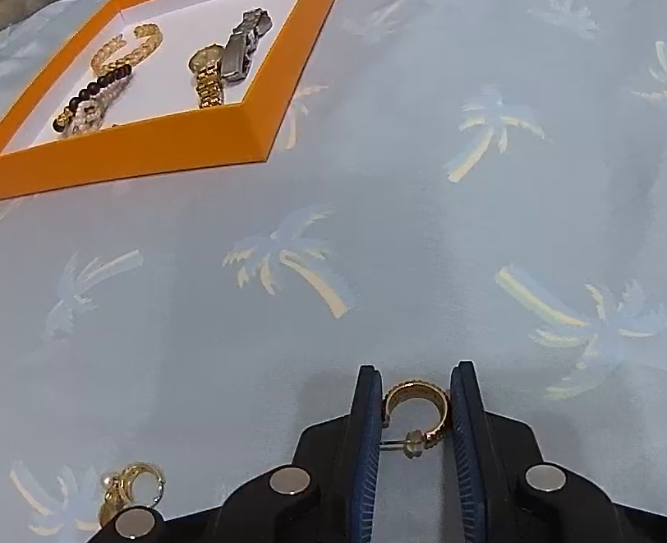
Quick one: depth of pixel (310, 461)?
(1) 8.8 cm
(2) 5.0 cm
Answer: (1) 8.8 cm
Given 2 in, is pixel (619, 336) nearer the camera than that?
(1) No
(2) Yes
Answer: (1) No
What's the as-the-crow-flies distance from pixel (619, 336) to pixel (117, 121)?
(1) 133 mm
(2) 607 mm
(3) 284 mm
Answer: (3) 284 mm
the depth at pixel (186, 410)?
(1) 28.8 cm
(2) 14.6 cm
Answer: (2) 14.6 cm
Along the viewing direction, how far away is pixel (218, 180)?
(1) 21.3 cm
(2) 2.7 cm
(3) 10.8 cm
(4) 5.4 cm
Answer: (1) 21.3 cm
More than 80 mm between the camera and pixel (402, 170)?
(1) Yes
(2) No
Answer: (1) Yes
